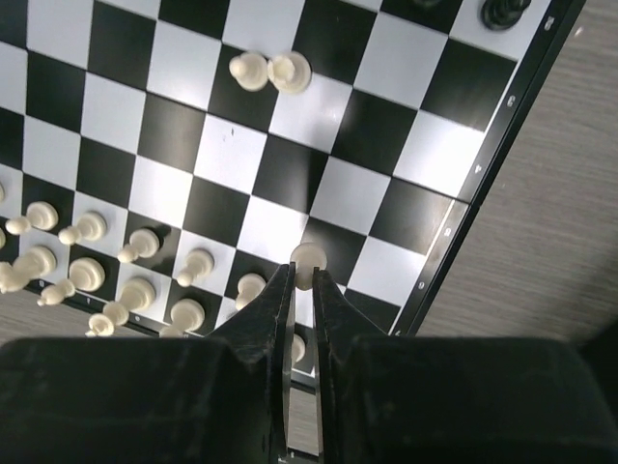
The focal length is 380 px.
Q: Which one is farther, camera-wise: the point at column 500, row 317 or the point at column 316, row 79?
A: point at column 500, row 317
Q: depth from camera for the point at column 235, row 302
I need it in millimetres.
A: 216
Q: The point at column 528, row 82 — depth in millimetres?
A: 161
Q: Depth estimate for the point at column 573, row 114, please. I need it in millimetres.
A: 177
